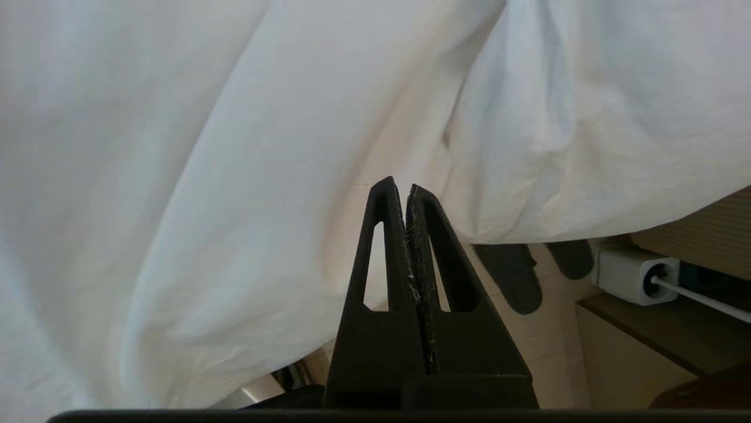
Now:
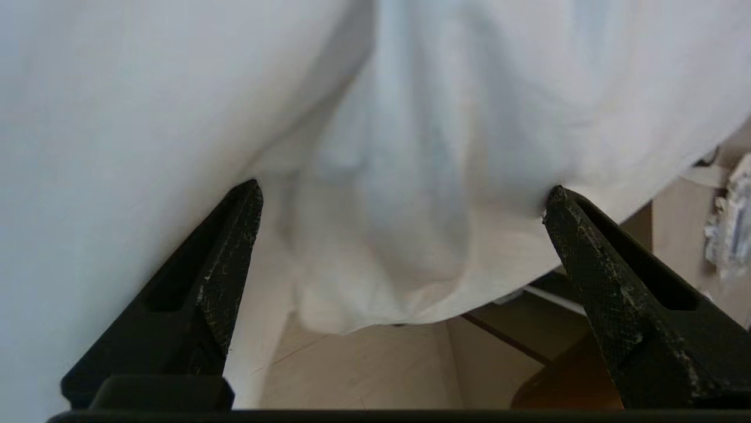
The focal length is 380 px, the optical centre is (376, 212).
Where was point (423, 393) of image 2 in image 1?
[546, 390]
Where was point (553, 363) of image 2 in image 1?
[711, 377]
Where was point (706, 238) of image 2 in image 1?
out of view
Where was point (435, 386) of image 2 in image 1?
[560, 386]
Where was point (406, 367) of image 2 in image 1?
[529, 358]
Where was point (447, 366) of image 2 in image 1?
[576, 367]
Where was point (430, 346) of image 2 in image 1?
[557, 341]
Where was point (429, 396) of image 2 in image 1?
[553, 395]
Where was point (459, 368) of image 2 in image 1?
[590, 372]
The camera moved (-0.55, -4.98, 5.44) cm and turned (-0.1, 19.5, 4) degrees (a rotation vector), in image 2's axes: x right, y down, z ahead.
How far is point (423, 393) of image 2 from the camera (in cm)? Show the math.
Same point in image 1: (546, 390)
Lens distortion: small
Without the rotation = (546, 390) rotated by (0.1, -19.5, -4) degrees = (417, 367)
Shift in y = 367 - 393 = -26 px
Pixels from centre = 367 - 212 = 155 px
Depth = (focal length × move down - pixels from centre × move ahead) / shift = (380 × (-4.98) - 155 × 5.44) / (-26) = (-1892.4 - 843.2) / (-26) = -2735.6 / (-26) = 105.2 cm
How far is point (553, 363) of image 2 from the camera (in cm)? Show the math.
Same point in image 1: (711, 377)
Lens distortion: small
Without the rotation = (711, 377) rotated by (0.1, -19.5, -4) degrees = (537, 329)
Shift in y = 329 - 363 = -34 px
Pixels from centre = 329 - 212 = 117 px
Depth = (focal length × move down - pixels from centre × move ahead) / shift = (380 × (-4.98) - 117 × 5.44) / (-34) = (-1892.4 - 636.48) / (-34) = -2528.88 / (-34) = 74.4 cm
